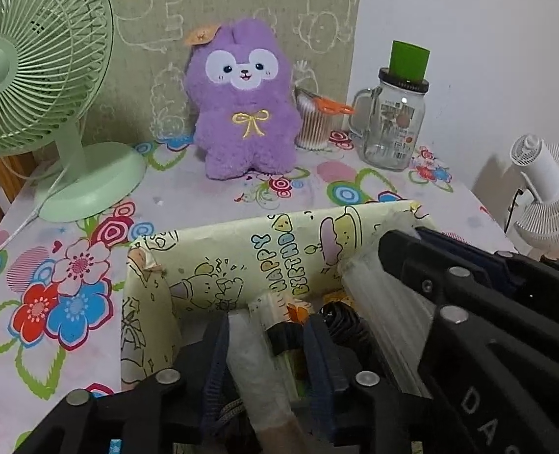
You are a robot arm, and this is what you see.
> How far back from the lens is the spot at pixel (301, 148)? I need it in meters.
Roughly 0.448 meters
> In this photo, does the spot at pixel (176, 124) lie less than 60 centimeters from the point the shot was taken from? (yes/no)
Yes
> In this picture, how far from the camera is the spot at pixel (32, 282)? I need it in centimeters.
Roughly 23.0 centimeters
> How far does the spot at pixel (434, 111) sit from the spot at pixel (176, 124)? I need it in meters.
Roughly 0.491 meters
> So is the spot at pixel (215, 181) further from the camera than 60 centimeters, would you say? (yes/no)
No
